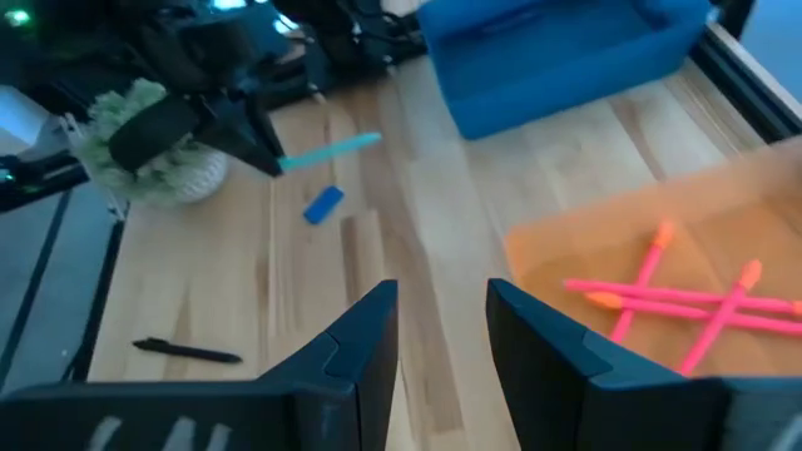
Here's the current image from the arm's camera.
Which direction and how far sideways to align the fingertips with the long pink pencil @ 664,233? I need it in mm.

right by 202

What advance is still needed to bring the fingertips level with the long pink pencil @ 664,233? I need it in mm.

219

